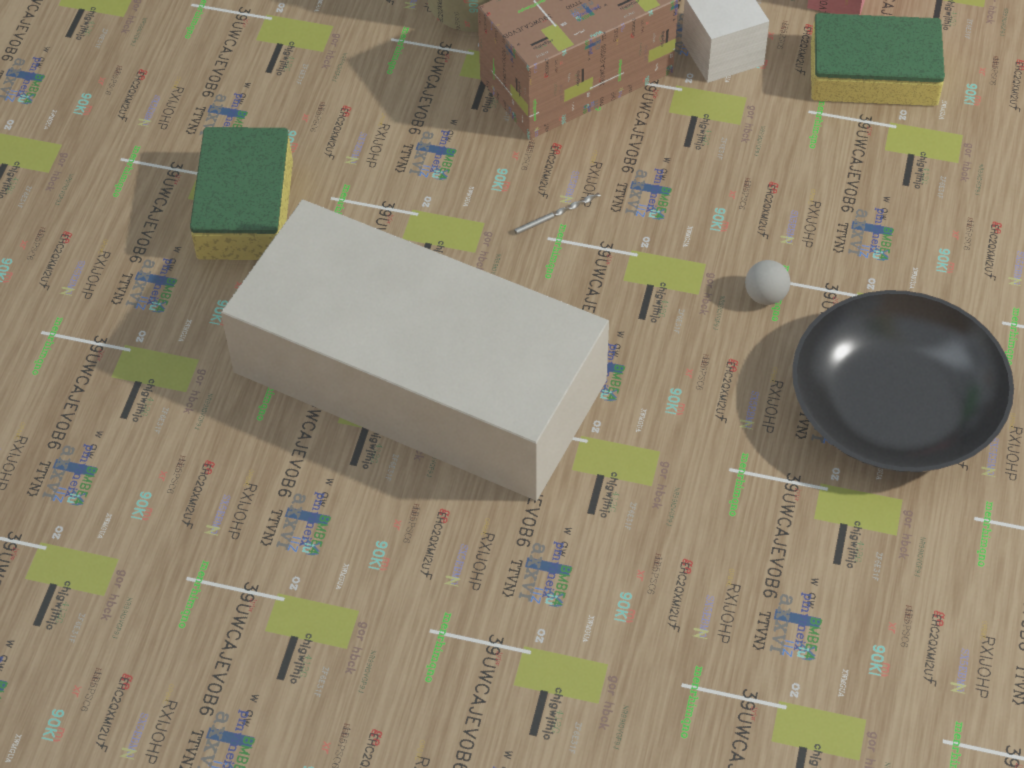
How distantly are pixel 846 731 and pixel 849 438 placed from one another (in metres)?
0.200

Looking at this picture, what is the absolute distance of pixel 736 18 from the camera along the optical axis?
58.78 inches

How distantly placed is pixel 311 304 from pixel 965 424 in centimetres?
42.4

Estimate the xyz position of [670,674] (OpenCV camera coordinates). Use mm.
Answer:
(95, 173, 1252)

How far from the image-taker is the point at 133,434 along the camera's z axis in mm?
1354

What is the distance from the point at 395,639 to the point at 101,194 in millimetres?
411

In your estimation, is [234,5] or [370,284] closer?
[370,284]

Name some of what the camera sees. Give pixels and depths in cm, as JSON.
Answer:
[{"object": "cube", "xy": [724, 36], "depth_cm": 148.5}]

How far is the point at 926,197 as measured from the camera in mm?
1456

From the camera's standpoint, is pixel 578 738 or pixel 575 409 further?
pixel 575 409

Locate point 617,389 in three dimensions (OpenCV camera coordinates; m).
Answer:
(0.069, 0.004, 1.369)

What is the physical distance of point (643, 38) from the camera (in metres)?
1.475

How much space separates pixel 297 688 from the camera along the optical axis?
1250 mm

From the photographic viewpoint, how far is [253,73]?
5.020 feet

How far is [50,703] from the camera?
1.246 m

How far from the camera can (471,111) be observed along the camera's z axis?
1506 millimetres

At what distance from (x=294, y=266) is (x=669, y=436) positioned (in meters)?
0.264

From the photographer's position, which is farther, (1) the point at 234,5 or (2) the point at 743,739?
(1) the point at 234,5
